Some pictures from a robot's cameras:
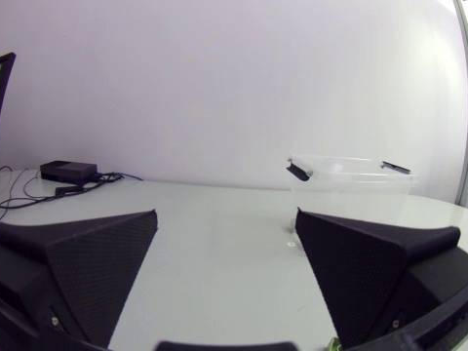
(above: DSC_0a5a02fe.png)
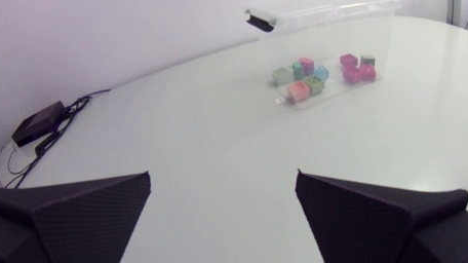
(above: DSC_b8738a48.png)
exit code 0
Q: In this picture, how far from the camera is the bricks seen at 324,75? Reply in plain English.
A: In this image, the depth of the bricks seen at 324,75 is roughly 38.1 centimeters.
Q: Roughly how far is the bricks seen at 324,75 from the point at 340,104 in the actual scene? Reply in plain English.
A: Going straight from the bricks seen at 324,75 to the point at 340,104 covers 6.5 centimeters.
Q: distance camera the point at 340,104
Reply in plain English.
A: Measured from the camera, the point at 340,104 is 40.1 centimeters away.
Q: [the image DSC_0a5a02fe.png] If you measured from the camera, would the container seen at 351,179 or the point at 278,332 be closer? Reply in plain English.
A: Looking at the container seen at 351,179 and the point at 278,332, what sits nearer the lens is the point at 278,332.
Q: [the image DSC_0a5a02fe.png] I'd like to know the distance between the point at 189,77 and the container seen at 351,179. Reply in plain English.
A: Measured in 3D, the distance from the point at 189,77 to the container seen at 351,179 is 61.6 centimeters.
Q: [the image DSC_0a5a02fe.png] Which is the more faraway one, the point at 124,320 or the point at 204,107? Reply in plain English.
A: Ranking the point at 124,320 and the point at 204,107 by depth, the farther comes out as the point at 204,107.
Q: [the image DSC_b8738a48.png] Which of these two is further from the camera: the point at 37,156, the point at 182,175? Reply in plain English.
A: In terms of distance to the camera, between the point at 37,156 and the point at 182,175 the larger belongs to the point at 37,156.
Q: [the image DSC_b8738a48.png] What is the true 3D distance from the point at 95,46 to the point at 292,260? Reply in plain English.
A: The segment joining the point at 95,46 and the point at 292,260 has a length of 77.6 centimeters.
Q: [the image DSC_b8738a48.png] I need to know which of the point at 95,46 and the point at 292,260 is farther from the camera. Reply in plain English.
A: Checking the point at 95,46 against the point at 292,260, the farther from the camera turns out to be the point at 95,46.
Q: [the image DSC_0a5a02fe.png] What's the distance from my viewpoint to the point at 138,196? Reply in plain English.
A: Looking through the camera, the point at 138,196 is about 64.5 centimeters away.
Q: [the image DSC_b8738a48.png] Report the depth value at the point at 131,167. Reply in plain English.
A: The point at 131,167 has a depth from the camera of 40.1 centimeters.
